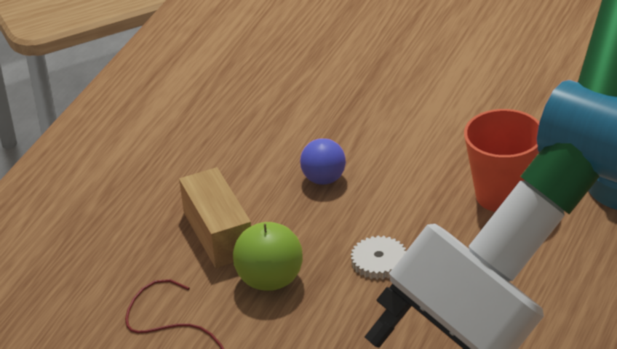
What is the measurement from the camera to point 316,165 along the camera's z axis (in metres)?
1.806

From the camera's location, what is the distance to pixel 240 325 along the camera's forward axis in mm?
1672

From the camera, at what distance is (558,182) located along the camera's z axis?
4.674ft

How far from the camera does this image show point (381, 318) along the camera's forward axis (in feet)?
4.841

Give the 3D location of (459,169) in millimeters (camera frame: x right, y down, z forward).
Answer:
(165, -5, 1843)

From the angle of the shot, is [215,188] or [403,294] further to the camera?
[215,188]

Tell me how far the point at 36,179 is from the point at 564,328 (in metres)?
0.615

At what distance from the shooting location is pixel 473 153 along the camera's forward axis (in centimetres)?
174.2

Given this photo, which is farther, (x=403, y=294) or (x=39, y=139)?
(x=39, y=139)

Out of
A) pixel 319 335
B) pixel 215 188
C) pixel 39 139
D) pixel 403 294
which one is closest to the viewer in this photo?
pixel 403 294

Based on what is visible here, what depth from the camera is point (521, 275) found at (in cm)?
170.4

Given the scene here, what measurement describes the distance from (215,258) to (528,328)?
0.415 metres

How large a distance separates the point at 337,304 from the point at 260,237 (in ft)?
0.335

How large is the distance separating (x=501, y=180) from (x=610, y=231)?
4.90 inches

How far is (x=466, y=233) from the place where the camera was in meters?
1.759

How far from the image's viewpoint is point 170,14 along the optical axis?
83.55 inches

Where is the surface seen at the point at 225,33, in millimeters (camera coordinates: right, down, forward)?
(-103, -174, 2080)
